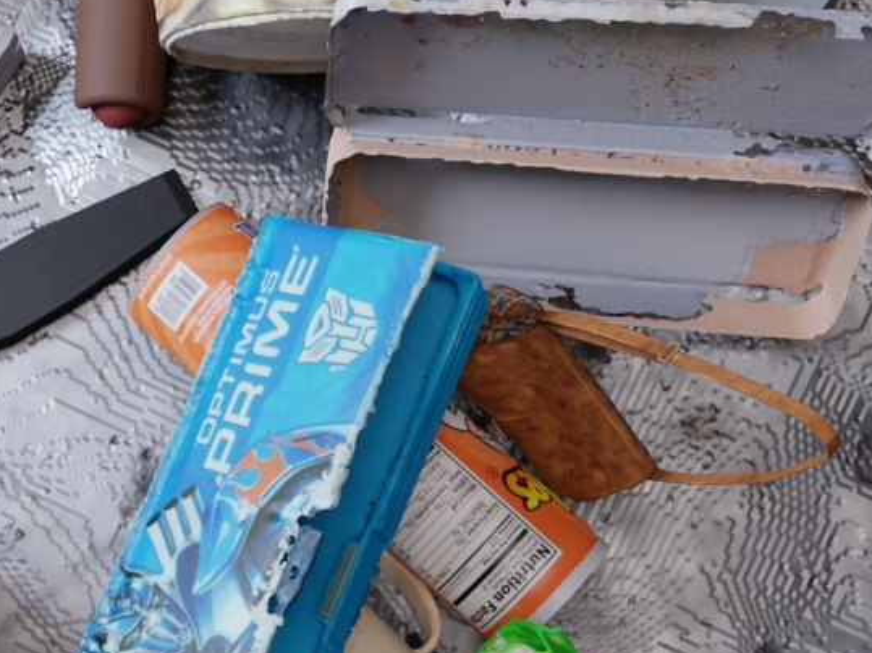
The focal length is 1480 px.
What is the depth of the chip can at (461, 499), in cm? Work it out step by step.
Opposite edges: (165, 245), (565, 605)
Real span across the view ≈ 22.1 cm
Span in the image = √((565 - 165)² + (605 - 245)²) = 538 px
Depth = focal length · real span / span in the image = 1480 · 22.1 / 538 = 60.8 cm
